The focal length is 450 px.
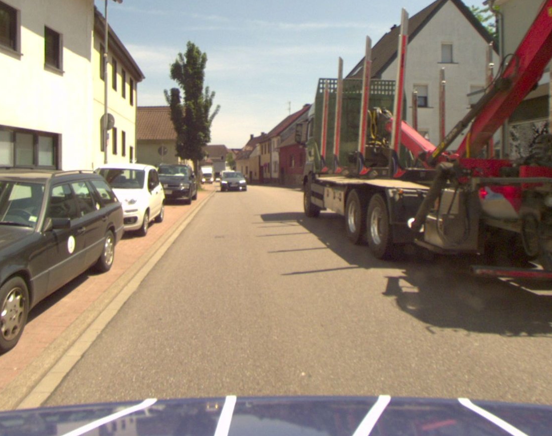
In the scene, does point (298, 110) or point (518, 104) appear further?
point (298, 110)

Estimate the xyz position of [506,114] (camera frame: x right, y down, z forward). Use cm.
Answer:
(293, -136, 610)

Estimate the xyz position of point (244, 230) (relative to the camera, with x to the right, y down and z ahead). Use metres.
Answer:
(-0.91, 0.30, 11.88)

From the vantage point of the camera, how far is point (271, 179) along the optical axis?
206ft

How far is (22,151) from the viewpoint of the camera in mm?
29898

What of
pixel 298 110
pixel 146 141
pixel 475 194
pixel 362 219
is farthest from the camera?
pixel 298 110

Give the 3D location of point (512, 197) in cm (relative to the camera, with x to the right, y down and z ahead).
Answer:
(225, -22, 468)

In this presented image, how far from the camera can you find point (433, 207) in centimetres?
622

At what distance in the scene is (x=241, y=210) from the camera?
16733 millimetres

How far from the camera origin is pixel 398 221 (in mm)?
6502

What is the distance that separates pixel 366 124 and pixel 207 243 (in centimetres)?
510

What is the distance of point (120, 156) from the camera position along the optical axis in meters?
19.1

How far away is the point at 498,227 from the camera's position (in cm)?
505

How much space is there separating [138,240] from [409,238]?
5.62 m

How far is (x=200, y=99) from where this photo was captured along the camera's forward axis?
29.1m

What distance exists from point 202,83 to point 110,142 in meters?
13.4

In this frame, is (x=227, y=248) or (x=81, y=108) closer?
(x=227, y=248)

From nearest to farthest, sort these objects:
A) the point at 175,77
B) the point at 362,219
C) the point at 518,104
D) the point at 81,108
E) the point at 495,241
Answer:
the point at 495,241 < the point at 518,104 < the point at 362,219 < the point at 81,108 < the point at 175,77

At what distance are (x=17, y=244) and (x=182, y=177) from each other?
14340 millimetres

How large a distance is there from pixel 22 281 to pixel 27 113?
28.0ft

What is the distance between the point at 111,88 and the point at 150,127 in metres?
18.8

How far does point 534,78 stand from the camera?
5.69m

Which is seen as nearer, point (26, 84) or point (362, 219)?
point (362, 219)
